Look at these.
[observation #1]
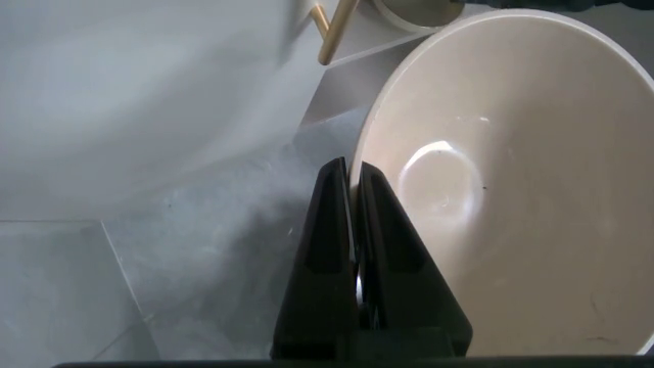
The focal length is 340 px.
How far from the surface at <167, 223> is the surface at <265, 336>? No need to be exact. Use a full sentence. The direct distance between the surface at <265, 336> and the surface at <167, 223> works out to 35 cm.
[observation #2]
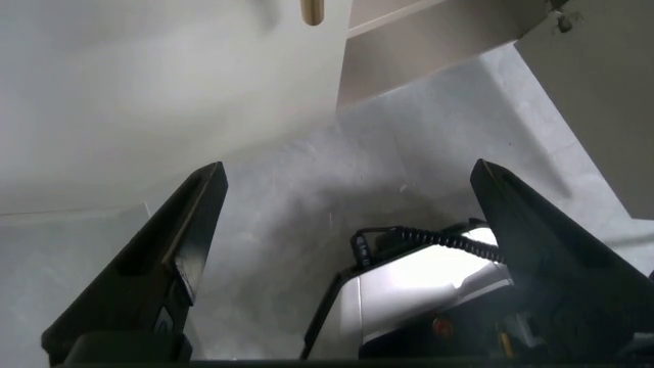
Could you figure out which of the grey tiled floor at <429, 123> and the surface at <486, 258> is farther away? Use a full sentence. Comparing the grey tiled floor at <429, 123> with the surface at <486, 258>, the object at greater depth is the grey tiled floor at <429, 123>.
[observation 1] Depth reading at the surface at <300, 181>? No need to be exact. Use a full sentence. The range from the camera to the surface at <300, 181> is 82 cm.
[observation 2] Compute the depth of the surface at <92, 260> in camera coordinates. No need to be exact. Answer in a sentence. The camera's distance to the surface at <92, 260> comes out to 50 cm.
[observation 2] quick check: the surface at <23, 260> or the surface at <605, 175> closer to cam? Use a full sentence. Of the surface at <23, 260> and the surface at <605, 175>, the lower depth value goes to the surface at <23, 260>.
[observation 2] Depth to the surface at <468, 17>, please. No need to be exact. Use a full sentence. The camera sees the surface at <468, 17> at a depth of 61 cm.
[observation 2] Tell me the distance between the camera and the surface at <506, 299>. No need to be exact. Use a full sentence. The estimated depth of the surface at <506, 299> from the camera is 50 cm.
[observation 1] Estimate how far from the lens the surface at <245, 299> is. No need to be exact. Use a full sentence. By my estimate, the surface at <245, 299> is 77 cm from the camera.
